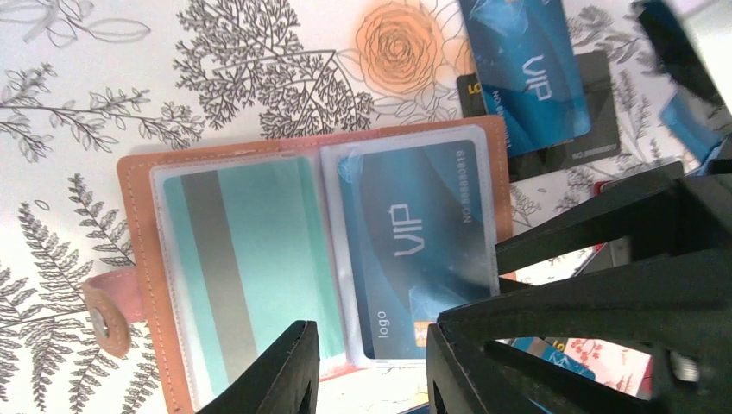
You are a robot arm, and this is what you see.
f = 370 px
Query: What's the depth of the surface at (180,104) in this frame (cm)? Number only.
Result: 14.5
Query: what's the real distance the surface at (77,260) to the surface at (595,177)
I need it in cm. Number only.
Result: 23.5
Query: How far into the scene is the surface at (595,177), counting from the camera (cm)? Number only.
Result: 19.0
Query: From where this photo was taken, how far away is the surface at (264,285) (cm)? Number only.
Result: 14.5
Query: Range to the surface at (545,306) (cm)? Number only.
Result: 10.0
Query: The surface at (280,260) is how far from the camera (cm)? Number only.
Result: 14.6
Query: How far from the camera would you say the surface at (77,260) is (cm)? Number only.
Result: 14.0
